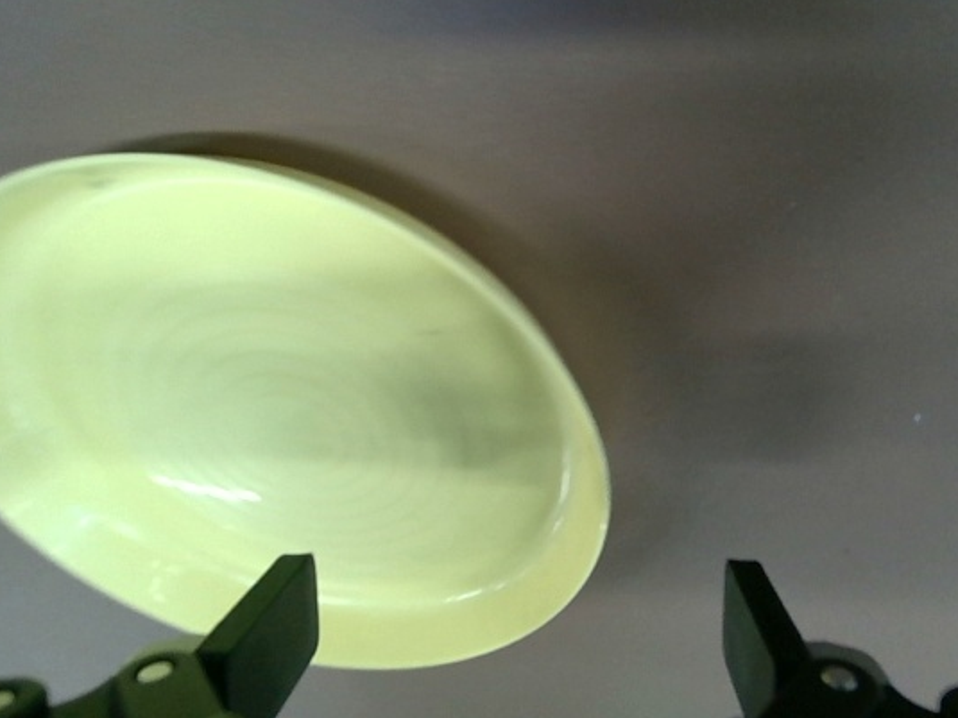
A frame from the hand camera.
Ignoring sideways offset, the yellow plate @ (255, 367) is ahead of the fingertips along the tool axis by 29 mm.
In the gripper frame, the vertical correction needed to align with the yellow plate @ (255, 367) is 44 mm up.
The TCP must translate sideways to align with the yellow plate @ (255, 367), by 75 mm to the left.
